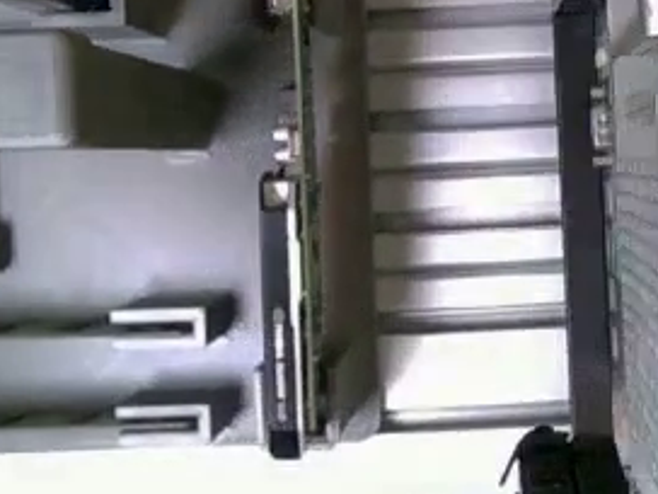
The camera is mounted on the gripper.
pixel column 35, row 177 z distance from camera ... 390 mm
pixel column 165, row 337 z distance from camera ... 366 mm
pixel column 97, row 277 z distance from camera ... 390 mm
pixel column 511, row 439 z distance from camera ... 377 mm
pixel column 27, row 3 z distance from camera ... 325 mm
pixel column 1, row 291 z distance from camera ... 397 mm
